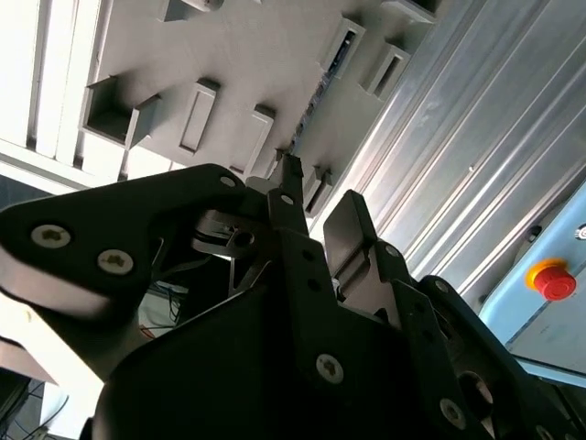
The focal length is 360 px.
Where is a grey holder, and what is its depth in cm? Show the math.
Location: (108, 119)
Edge pixels: (84, 98), (151, 125)
Size in the image = sqrt((151 - 84)**2 + (125 - 98)**2) = 72 px
Actual size ~ 5.1 cm
Distance from the camera = focal length * actual size / size in the image = 360 * 5.1 / 72 = 25.5 cm
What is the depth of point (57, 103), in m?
0.294
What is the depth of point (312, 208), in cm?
30.8
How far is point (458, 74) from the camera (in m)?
0.276
